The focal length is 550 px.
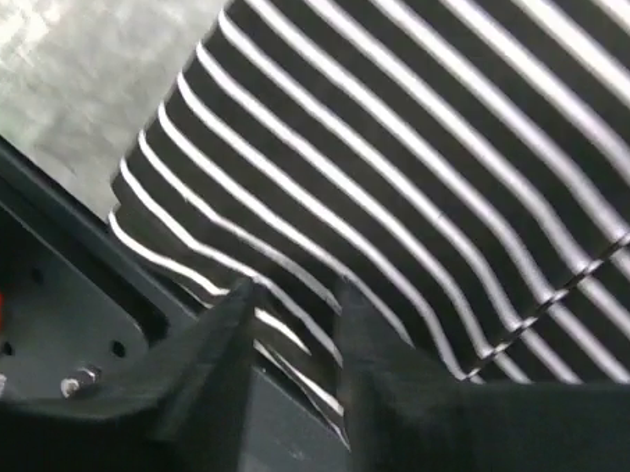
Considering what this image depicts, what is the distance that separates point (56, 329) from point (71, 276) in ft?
0.08

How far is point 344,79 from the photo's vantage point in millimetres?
139

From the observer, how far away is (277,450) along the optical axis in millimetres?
182

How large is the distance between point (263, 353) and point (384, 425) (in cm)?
11.6

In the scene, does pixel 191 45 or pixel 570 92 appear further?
pixel 191 45

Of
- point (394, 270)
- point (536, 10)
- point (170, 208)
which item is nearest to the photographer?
point (536, 10)

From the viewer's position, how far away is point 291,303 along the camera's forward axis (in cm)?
16.5

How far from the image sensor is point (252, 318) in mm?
148

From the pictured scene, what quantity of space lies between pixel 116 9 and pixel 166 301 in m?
0.09

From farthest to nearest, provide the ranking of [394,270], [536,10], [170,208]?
[170,208] → [394,270] → [536,10]

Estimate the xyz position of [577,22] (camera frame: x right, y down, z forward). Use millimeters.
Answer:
(56, -46, 115)

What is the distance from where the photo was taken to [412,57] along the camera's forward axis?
0.428 feet

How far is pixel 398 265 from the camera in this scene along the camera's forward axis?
14.8 centimetres

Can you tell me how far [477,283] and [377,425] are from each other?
79 mm

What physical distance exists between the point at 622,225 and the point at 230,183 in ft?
0.34

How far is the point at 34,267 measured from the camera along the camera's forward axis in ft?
0.63

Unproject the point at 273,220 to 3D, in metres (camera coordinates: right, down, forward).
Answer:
(-0.012, -0.005, 0.160)

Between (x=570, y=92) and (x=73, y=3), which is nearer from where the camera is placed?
(x=570, y=92)

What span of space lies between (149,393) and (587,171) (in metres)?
0.10

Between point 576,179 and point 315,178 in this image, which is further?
point 315,178

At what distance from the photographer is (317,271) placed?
0.521 feet

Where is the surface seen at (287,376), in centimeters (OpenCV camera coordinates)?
(-0.9, 4.5, 17.4)

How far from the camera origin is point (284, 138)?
15.1cm
